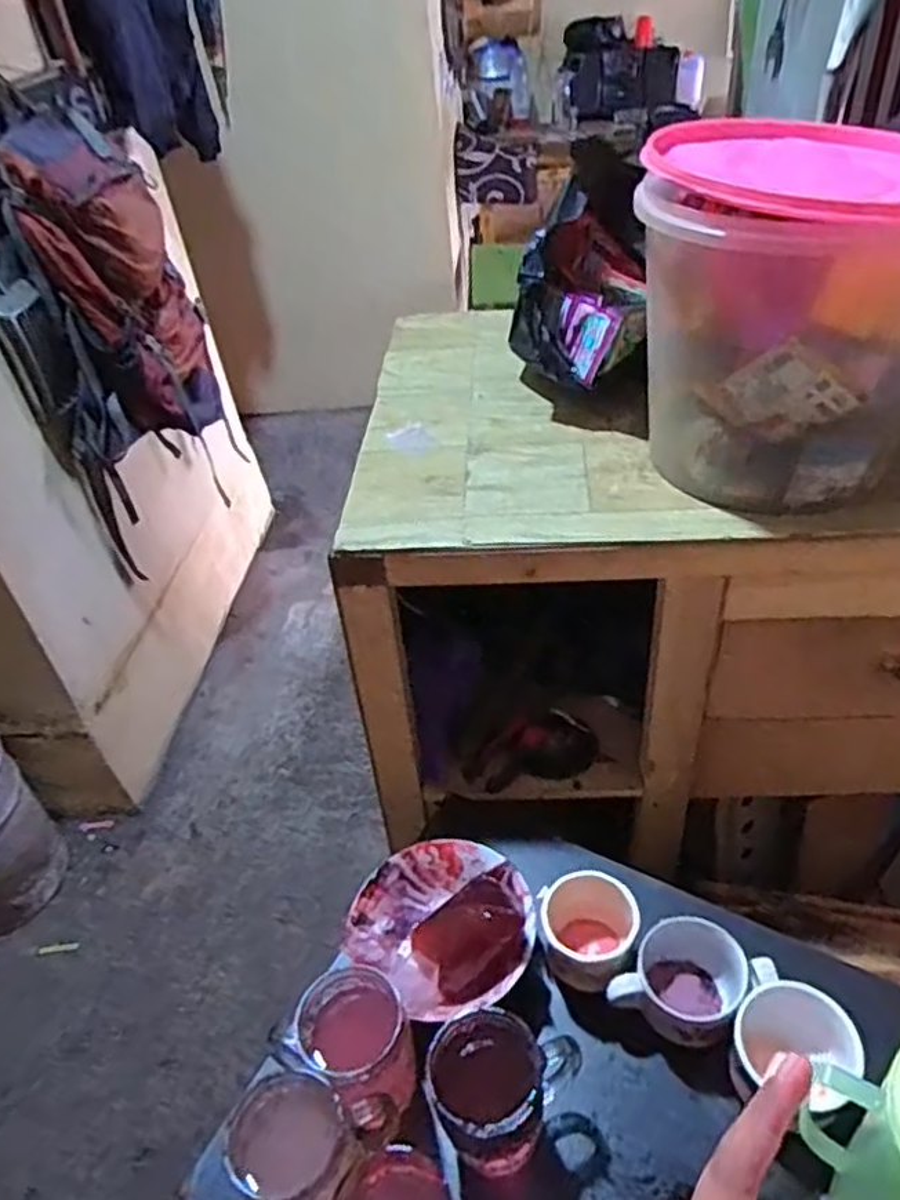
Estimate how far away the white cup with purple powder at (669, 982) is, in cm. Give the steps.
Opposite edges: (638, 945), (737, 1008)
True size: about 9.4 cm
Apparent size = sqrt((737 - 638)^2 + (1008 - 945)^2) = 117 px
Focal length: about 820 px
Distance = focal length * true size / apparent size = 820 * 9.4 / 117 = 65.9 cm
